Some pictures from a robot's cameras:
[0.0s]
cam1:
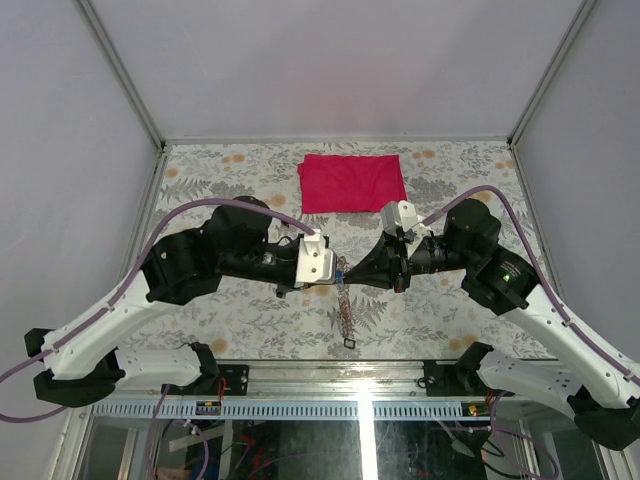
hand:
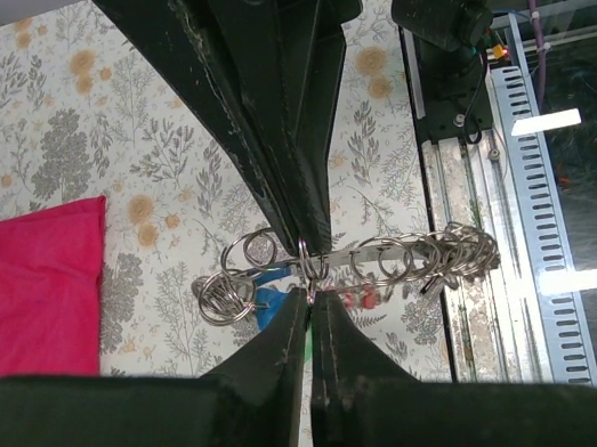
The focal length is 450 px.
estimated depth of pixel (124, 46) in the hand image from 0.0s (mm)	691
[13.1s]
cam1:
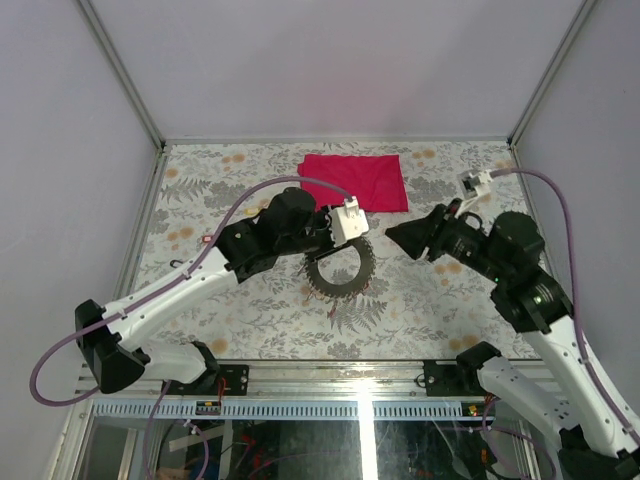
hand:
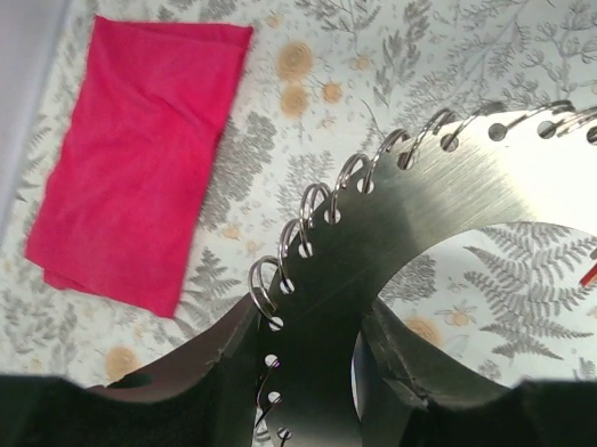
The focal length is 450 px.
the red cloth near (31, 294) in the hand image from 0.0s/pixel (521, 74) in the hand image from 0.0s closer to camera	pixel (521, 74) in the hand image from 0.0s
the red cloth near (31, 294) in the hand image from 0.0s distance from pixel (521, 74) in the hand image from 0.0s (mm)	672
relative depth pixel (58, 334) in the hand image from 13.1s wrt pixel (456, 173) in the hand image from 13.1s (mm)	413
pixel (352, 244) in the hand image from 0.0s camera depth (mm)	504
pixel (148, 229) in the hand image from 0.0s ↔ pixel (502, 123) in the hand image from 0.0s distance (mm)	452
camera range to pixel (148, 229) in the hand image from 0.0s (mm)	590
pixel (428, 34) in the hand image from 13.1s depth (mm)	394
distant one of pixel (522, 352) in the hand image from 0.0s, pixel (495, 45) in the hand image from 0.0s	pixel (495, 45) in the hand image from 0.0s
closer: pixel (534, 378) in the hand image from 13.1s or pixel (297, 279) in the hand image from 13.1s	pixel (297, 279) in the hand image from 13.1s
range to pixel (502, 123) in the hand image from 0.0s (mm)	489
